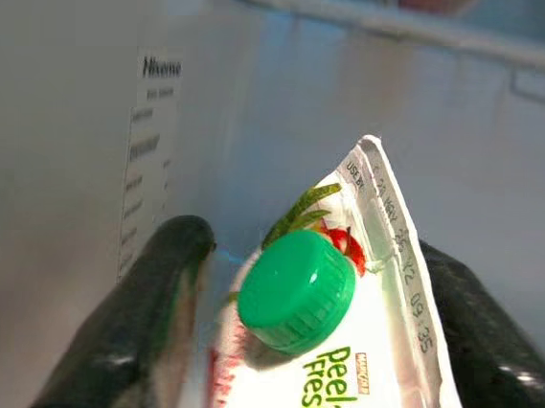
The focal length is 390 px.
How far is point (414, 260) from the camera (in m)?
0.070
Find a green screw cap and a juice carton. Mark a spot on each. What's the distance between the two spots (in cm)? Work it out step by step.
Green screw cap: pixel (296, 290), depth ≈ 7.5 cm
Juice carton: pixel (355, 376), depth ≈ 6.9 cm
Gap in the image plane ≈ 1.7 cm
Depth gap = 7.5 - 6.9 = 0.6 cm
Distance = √(gap in the image plane² + depth gap²) = √(1.7² + 0.6²) = 1.8 cm
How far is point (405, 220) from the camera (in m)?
0.077
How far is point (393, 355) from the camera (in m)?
0.067
